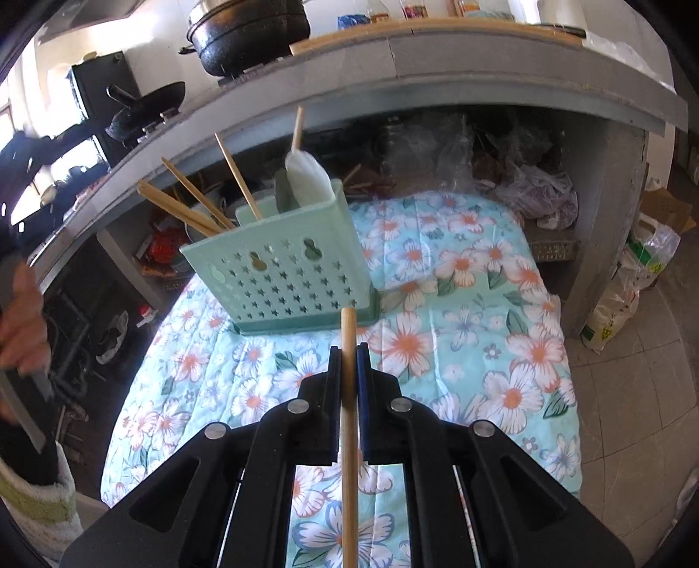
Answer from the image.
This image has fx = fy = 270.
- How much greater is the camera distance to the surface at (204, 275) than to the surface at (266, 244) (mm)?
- Just about 39mm.
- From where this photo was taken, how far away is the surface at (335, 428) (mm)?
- 74mm, roughly.
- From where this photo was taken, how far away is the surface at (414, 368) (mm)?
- The depth is 235mm.
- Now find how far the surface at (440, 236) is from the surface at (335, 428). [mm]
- Roughly 326mm.
